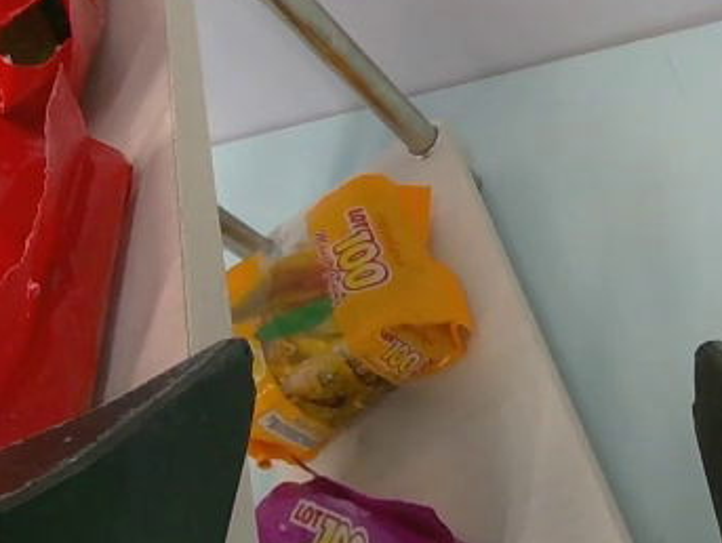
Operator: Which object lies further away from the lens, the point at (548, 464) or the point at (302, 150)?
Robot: the point at (302, 150)
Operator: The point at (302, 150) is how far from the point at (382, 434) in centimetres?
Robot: around 38.9 cm
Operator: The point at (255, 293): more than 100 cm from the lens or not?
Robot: no
